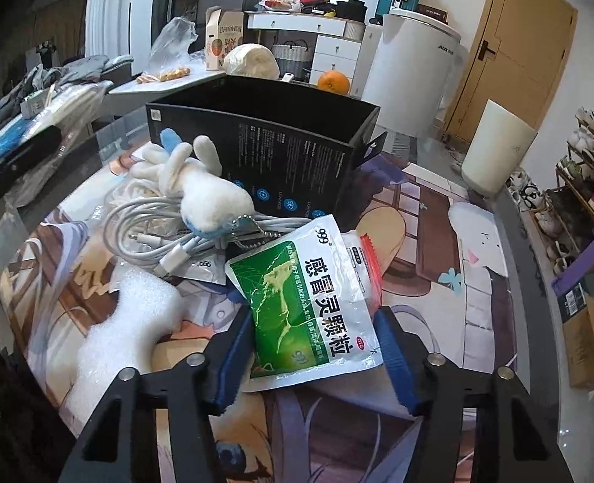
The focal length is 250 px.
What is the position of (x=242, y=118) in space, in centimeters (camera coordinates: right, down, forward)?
(-3.5, -7.6, 13.8)

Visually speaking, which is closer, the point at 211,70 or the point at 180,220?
the point at 180,220

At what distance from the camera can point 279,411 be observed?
9.9 cm

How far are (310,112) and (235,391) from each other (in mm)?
242

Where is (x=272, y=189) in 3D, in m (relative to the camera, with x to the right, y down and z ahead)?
(-0.017, -0.035, 0.168)

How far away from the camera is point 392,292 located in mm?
153

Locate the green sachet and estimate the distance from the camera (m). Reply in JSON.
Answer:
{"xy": [304, 305], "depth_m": 0.114}

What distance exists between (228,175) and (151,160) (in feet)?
0.20

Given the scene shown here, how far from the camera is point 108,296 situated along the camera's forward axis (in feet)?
0.41

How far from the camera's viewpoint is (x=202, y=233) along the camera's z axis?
10.6cm

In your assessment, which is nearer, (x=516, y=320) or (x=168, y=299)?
(x=168, y=299)

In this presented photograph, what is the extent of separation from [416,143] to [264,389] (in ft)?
1.32

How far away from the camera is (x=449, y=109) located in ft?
5.74

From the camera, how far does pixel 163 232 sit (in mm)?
130

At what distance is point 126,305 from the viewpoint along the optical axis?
10.1 cm

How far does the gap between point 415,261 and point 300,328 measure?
0.367 ft

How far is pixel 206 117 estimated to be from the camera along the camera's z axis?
147 mm

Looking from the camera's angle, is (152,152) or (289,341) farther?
(152,152)
